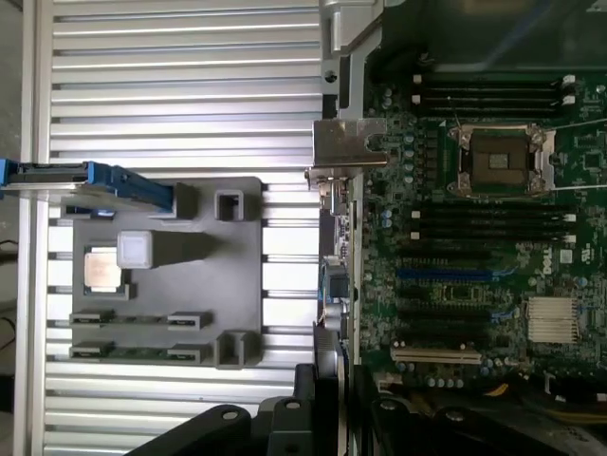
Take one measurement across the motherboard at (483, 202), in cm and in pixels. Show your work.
True size ≈ 31.2 cm
Edges: (483, 75), (483, 384)
Apparent size = 384 − 75 = 309 px
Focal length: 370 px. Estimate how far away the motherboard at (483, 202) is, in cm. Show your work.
Depth = focal length × true size ÷ apparent size = 370 × 31.2 ÷ 309 = 37.4 cm
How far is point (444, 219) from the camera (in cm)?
37.7
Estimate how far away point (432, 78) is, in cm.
38.1
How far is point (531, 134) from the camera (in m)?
0.372
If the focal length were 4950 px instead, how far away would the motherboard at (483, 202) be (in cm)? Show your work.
Depth = focal length × true size ÷ apparent size = 4950 × 31.2 ÷ 309 = 499.8 cm
